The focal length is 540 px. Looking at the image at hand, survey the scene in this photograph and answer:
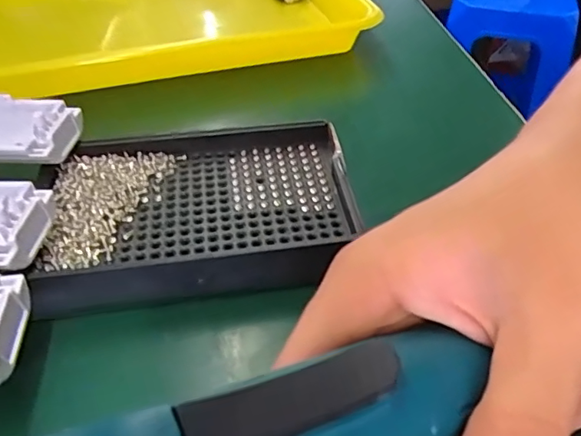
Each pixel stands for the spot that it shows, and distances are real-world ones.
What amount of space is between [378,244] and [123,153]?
0.530 feet

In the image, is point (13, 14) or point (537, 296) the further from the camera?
point (13, 14)

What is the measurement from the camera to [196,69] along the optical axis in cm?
35.5

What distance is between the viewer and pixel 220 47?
1.108 ft

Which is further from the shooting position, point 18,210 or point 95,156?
point 95,156

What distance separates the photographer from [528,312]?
127mm

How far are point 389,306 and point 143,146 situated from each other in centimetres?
16.8

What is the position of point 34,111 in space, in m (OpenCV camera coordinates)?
(-0.123, -0.051, 0.268)

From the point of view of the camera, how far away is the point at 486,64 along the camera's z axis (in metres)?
1.670

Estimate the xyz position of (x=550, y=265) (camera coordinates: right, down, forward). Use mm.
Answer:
(65, 12, 130)

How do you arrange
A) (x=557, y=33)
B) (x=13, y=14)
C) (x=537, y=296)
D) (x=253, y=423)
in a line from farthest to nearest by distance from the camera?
(x=557, y=33) → (x=13, y=14) → (x=537, y=296) → (x=253, y=423)

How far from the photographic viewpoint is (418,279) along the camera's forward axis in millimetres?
143

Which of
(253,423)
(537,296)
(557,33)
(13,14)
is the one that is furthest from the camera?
(557,33)

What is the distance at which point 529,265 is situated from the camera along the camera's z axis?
13.1 cm

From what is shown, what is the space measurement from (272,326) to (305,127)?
0.348ft

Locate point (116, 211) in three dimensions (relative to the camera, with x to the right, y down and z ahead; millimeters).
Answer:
(-76, -3, 240)

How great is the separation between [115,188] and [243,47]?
14.1 centimetres

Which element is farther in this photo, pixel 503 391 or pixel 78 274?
pixel 78 274

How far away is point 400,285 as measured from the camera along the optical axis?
0.144 meters

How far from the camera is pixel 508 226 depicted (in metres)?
0.139

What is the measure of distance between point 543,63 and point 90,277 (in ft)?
3.645

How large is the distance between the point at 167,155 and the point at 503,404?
197 millimetres

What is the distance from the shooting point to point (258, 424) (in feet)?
0.347
